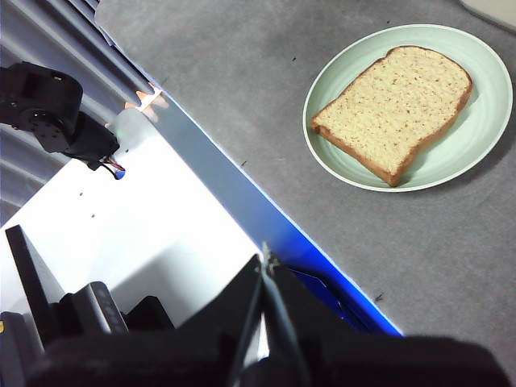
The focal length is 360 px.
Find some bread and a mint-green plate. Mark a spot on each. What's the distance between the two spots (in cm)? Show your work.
Bread: pixel (405, 100), depth ≈ 36.9 cm
Mint-green plate: pixel (482, 120), depth ≈ 35.0 cm
Offset in the image plane ≈ 7.0 cm
Depth offset = 36.9 − 35.0 = 1.9 cm
Distance = √(offset in the image plane² + depth offset²) = √(7.0² + 1.9²) = 7.3 cm
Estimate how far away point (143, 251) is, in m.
0.449
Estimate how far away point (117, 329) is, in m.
0.309
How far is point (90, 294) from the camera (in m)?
0.322
